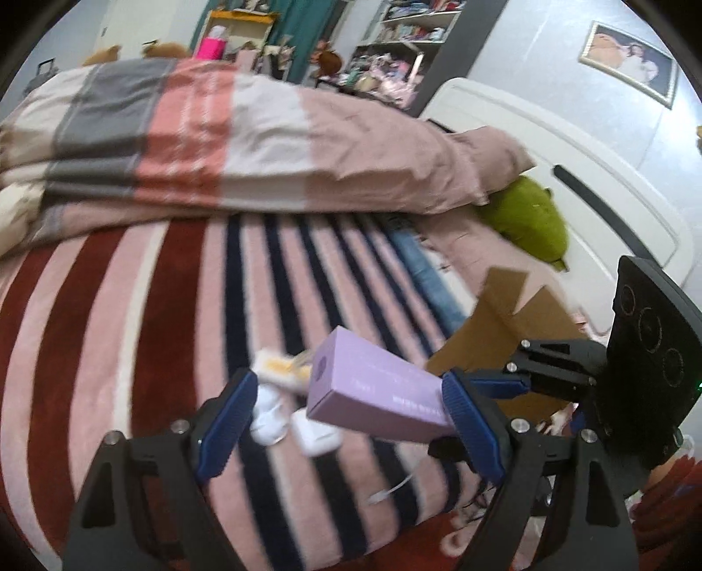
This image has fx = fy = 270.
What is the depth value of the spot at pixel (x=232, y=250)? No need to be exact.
Roughly 0.39 m
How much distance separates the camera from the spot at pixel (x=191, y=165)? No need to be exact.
Roughly 0.35 m
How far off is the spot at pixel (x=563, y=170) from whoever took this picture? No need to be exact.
Roughly 0.65 m
